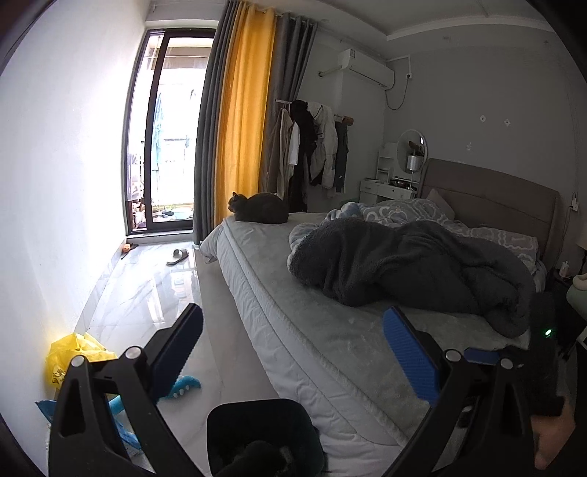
How far is the blue plush toy located at [183, 386] from where the picture was taken (mm)? -> ~629 mm.
Check: the bed located at [293, 312] nearer than 1100 mm to camera? Reply YES or NO. -> YES.
Depth reading at the dark blanket located at [403, 264] (mm)? -> ~532 mm.
What's the camera's distance to the dark cat located at [260, 207] (mm)? -> ~1198 mm.
distance camera the dark trash bin located at [256, 429]
[mm] -> ~412 mm.
depth from camera for the pale glossy floor located at [146, 293]
[mm] -> ~1172 mm.
